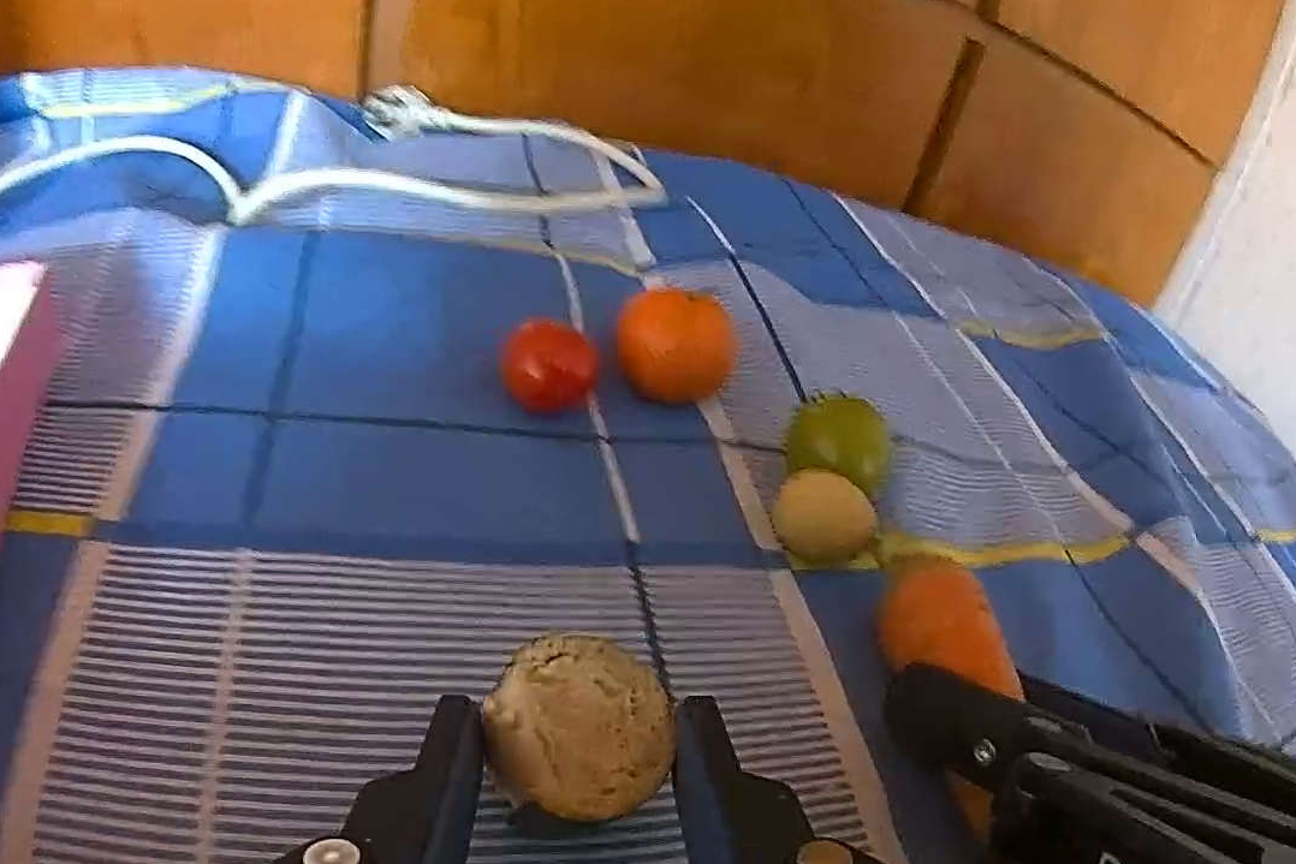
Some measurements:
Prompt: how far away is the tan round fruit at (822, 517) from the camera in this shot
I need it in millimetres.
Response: 185 millimetres from the camera.

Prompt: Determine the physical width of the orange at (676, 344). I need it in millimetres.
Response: I'd estimate 38 millimetres.

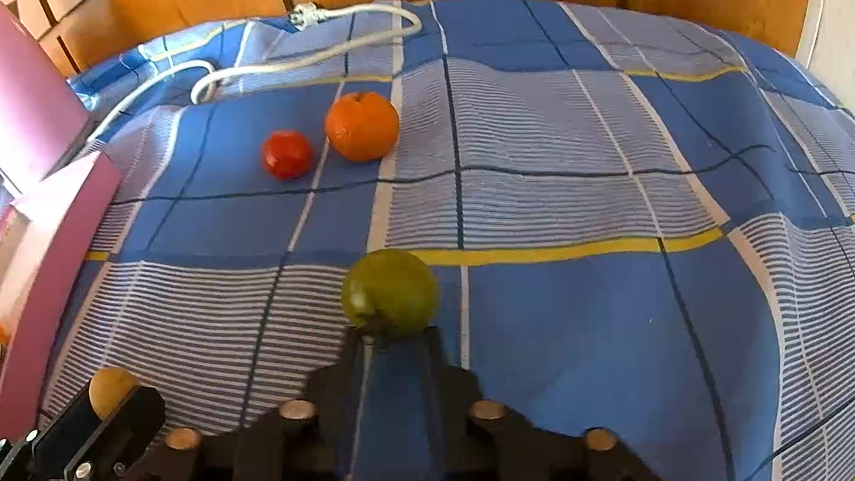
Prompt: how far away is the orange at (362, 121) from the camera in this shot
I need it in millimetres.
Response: 184 millimetres from the camera.

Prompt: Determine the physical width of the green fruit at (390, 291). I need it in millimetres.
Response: I'd estimate 31 millimetres.

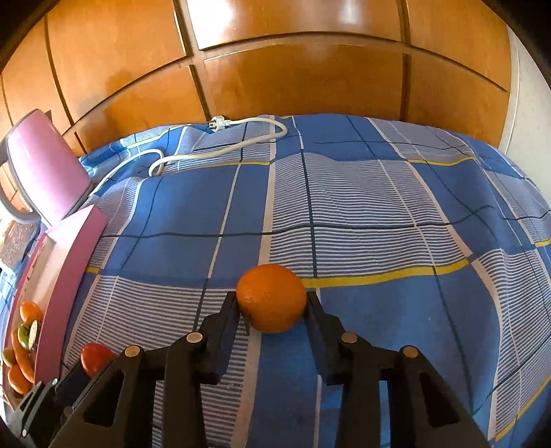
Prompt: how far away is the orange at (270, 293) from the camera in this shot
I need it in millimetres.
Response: 99 millimetres from the camera.

